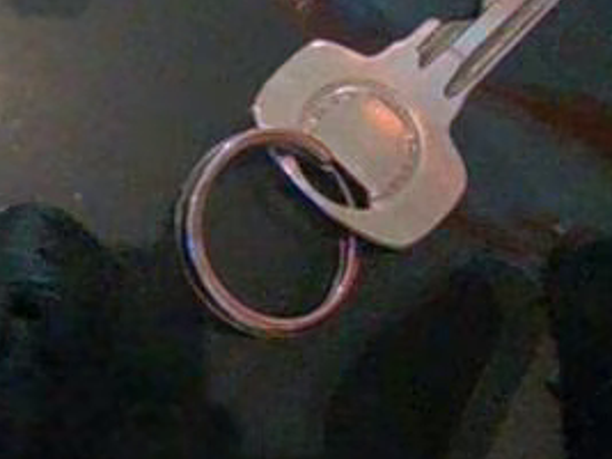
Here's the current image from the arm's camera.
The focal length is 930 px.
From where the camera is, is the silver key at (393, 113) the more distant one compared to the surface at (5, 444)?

Yes

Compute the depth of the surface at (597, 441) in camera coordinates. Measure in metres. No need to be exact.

About 0.09 metres.

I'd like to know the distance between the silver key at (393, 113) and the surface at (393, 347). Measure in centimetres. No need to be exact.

Looks like 3 centimetres.

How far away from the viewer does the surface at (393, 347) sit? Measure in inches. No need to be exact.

It's 5 inches away.

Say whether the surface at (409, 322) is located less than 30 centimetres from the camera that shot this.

Yes

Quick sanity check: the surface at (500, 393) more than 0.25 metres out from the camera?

No

